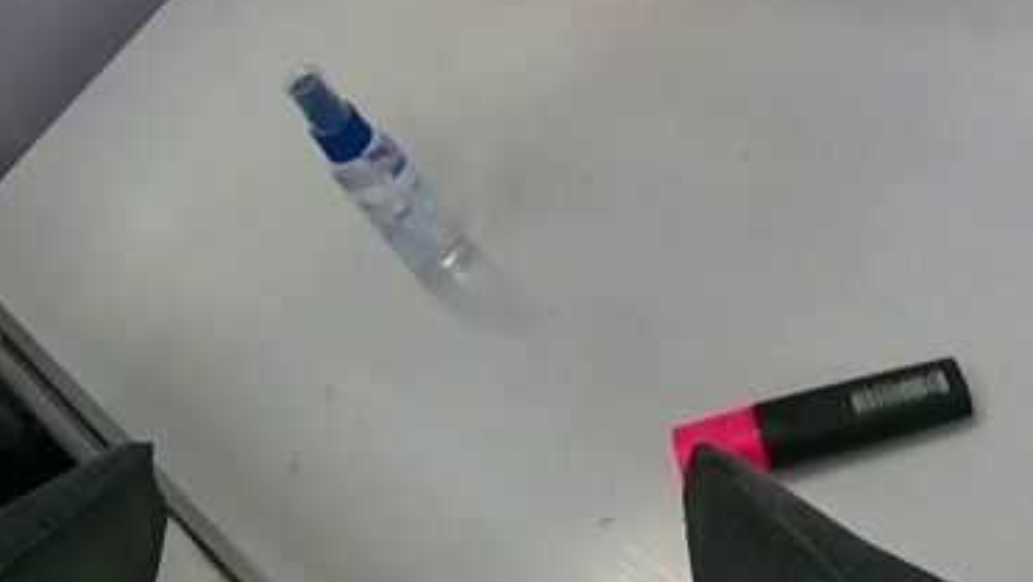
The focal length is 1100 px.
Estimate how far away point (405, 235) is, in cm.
50.3
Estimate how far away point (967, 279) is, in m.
0.410
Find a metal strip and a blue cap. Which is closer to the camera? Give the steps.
Metal strip: at (26, 366), depth ≈ 64.1 cm
Blue cap: at (341, 132), depth ≈ 45.5 cm
Compare the depths: 45.5 < 64.1
Answer: blue cap
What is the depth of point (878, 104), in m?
0.471
